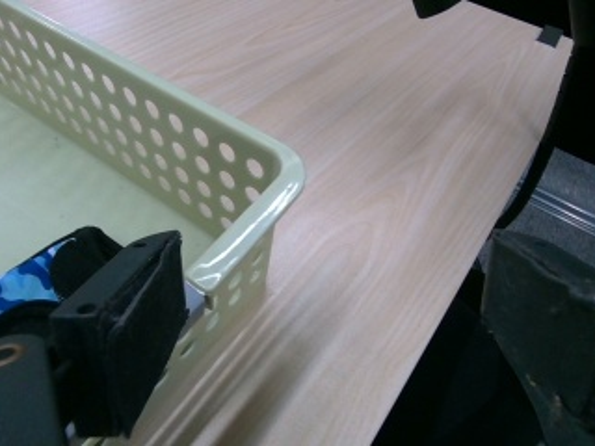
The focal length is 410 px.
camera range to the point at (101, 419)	0.066 m.
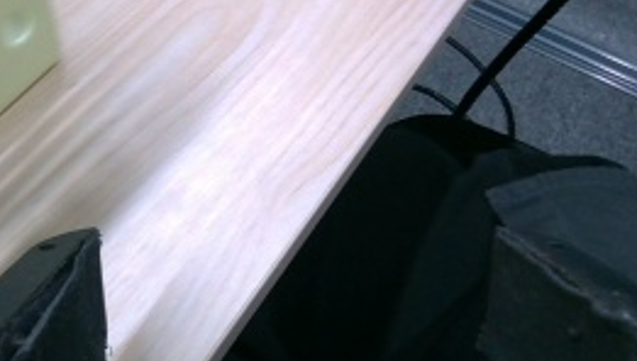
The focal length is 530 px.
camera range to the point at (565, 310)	0.078 m.
